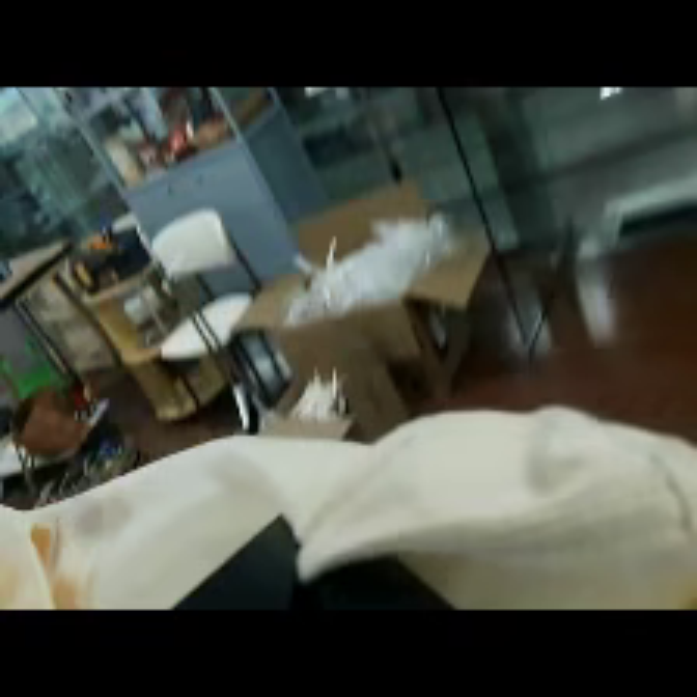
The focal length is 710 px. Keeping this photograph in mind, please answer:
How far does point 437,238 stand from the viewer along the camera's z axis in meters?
2.790
